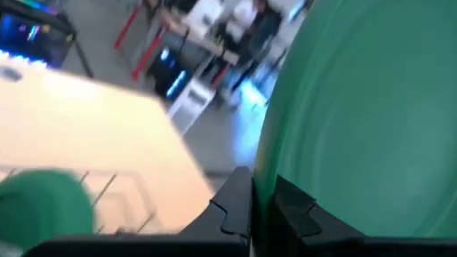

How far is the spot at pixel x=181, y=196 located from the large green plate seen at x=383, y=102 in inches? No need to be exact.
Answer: 37 inches.
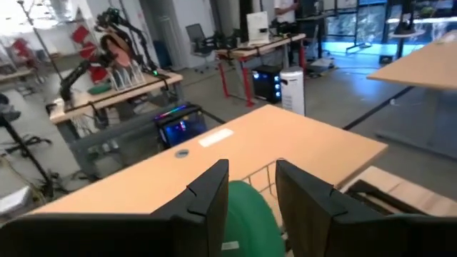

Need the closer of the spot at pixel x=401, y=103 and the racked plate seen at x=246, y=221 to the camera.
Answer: The racked plate seen at x=246, y=221.
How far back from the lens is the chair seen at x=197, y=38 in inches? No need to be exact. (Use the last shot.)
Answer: 185 inches.
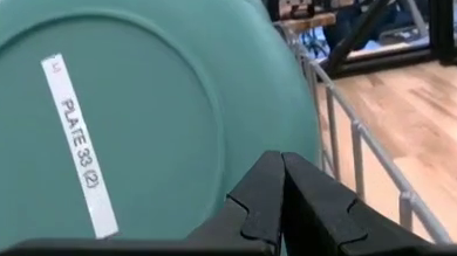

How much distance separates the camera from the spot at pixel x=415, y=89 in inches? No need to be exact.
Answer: 24 inches.
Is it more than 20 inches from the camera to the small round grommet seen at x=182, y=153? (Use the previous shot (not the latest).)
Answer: Yep.
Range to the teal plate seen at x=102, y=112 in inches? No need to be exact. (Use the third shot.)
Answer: 8 inches.
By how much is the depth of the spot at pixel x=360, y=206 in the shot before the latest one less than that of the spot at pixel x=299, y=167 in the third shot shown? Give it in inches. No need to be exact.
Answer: 1 inch.
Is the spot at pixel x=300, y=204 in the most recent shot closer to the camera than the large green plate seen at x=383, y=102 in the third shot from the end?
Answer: Yep.
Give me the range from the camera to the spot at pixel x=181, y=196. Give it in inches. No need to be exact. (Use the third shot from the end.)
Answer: 39 inches.
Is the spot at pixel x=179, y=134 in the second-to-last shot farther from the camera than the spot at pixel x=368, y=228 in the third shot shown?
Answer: Yep.
